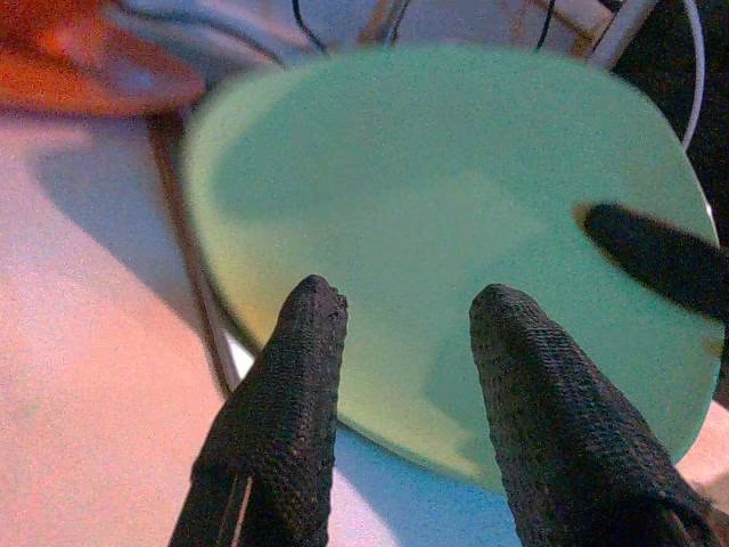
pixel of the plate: (x=456, y=227)
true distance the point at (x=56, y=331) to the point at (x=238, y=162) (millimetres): 90
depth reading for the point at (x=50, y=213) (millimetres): 174
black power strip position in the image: not in view
